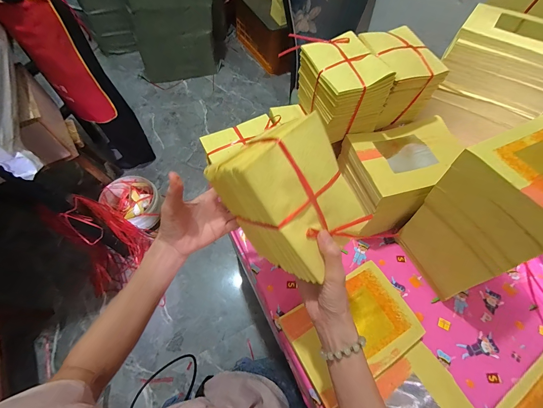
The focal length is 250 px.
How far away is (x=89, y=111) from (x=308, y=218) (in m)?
1.27

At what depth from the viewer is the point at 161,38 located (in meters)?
1.61

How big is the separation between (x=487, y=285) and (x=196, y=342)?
42.64 inches

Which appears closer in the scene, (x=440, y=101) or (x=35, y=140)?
(x=440, y=101)

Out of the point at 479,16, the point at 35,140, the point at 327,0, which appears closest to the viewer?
the point at 479,16

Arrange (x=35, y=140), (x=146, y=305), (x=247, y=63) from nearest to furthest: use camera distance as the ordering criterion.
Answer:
(x=146, y=305), (x=35, y=140), (x=247, y=63)

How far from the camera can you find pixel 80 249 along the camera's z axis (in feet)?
4.13

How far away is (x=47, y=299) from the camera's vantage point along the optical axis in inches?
46.90

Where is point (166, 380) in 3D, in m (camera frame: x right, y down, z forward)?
(-0.431, 0.724, 1.018)

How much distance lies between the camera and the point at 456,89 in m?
0.57

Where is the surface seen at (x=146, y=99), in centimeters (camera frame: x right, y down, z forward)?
(-89.0, -73.8, 176.5)

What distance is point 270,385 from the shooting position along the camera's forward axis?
548 millimetres

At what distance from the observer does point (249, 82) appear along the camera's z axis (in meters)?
1.90

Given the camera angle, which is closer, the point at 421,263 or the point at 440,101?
the point at 421,263

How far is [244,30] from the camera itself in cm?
201.2

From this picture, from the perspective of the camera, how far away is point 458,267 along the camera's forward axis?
46.2 cm

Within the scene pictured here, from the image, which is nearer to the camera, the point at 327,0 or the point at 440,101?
the point at 440,101

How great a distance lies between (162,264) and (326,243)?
237 millimetres

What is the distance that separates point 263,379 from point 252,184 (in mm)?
520

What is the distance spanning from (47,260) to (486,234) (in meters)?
1.67

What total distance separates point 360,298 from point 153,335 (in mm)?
1030

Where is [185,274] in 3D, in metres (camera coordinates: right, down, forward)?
(-0.427, 0.349, 1.229)

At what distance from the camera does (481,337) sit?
487mm
